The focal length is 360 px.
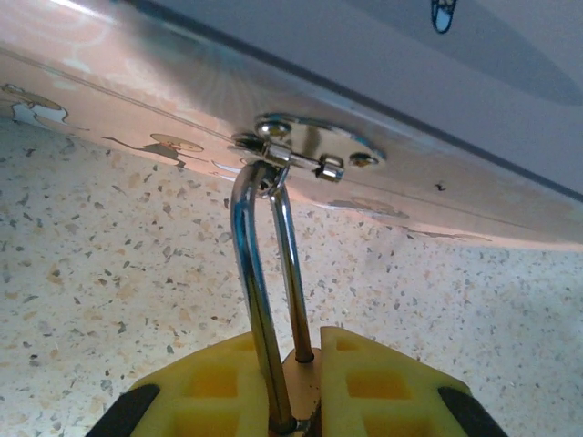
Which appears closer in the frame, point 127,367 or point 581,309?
point 127,367

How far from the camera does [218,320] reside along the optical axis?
12.4 cm

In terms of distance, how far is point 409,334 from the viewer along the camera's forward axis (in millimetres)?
156

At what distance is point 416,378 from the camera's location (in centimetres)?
6.6

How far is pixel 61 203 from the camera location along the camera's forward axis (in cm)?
10.8

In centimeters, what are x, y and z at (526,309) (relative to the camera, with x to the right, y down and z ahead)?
(12.4, 4.8, 18.6)

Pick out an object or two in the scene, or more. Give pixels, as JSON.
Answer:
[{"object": "shiny hasp", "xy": [314, 151]}, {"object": "silvery shackle", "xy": [258, 292]}, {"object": "padlock", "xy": [299, 387]}, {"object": "pink tin", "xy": [437, 110]}]

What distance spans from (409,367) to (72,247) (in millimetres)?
101

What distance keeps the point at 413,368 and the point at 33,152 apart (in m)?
0.118

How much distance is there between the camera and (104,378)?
0.110m

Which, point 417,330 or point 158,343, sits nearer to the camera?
point 158,343

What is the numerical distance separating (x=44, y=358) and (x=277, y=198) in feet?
0.299

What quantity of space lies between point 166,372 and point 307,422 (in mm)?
29

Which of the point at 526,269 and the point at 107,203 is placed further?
the point at 526,269

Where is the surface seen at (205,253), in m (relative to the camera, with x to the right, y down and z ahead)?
(-0.030, 0.012, 0.124)

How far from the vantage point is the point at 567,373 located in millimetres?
197

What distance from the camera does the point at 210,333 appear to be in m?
0.123

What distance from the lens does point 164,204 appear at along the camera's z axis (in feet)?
0.390
